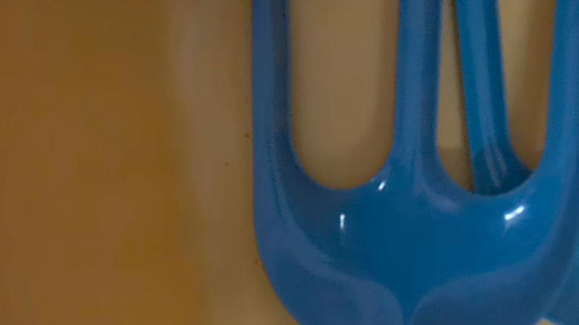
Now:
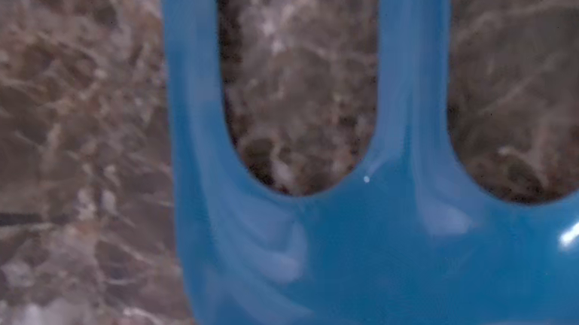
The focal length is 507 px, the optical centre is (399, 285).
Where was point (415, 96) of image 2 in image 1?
moved
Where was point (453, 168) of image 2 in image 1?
moved
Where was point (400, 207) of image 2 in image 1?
moved
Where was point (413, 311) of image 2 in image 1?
moved
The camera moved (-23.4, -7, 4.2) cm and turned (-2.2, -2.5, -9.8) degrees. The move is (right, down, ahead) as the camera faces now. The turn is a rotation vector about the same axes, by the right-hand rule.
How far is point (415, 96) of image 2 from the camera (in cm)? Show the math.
In image 1: it moved, so can't triangulate
Depth ≈ 6.9 cm
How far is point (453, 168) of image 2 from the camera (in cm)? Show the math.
In image 1: it moved, so can't triangulate
Depth ≈ 7.1 cm
